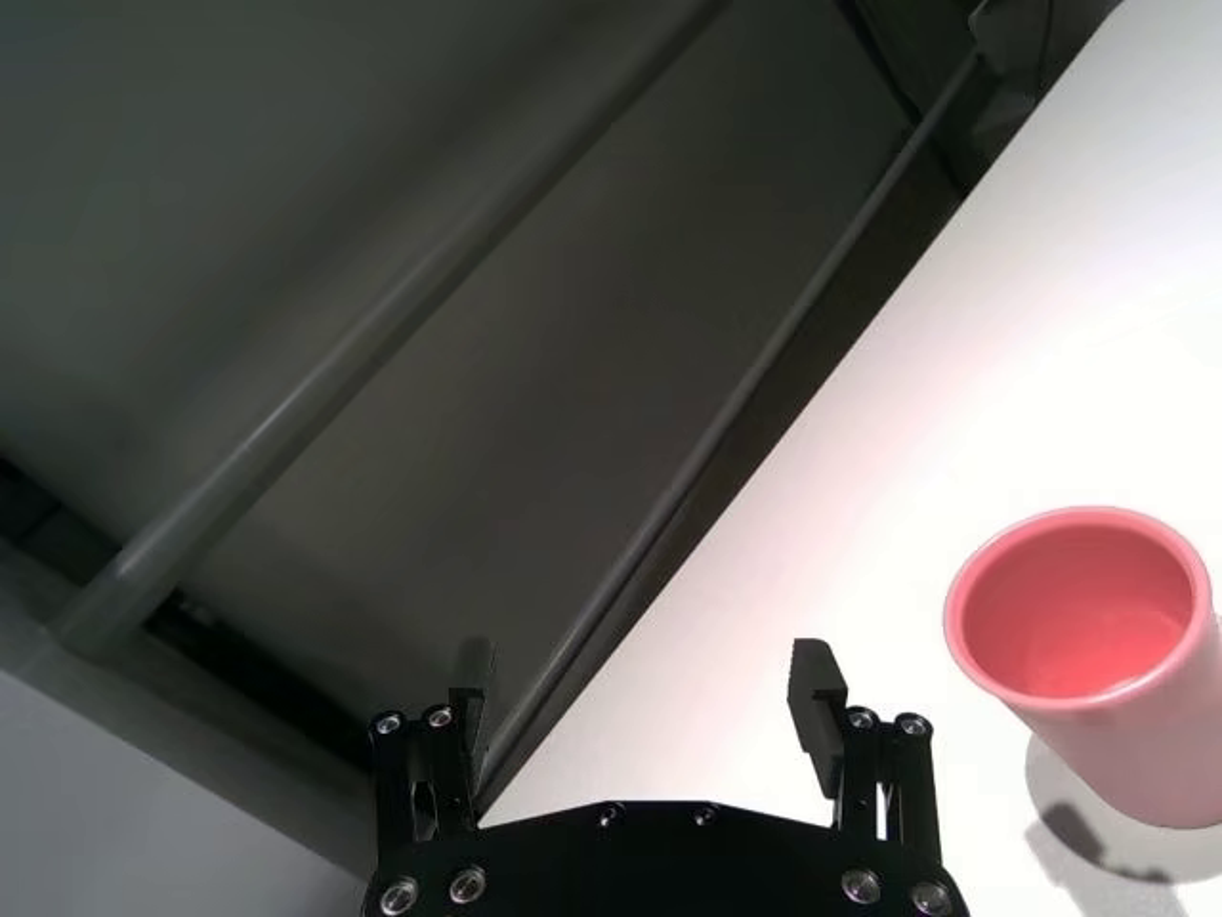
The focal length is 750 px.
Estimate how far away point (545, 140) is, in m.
0.722
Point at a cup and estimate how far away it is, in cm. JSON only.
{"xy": [1079, 616], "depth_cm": 23.8}
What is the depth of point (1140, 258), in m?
0.404
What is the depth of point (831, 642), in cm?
36.5
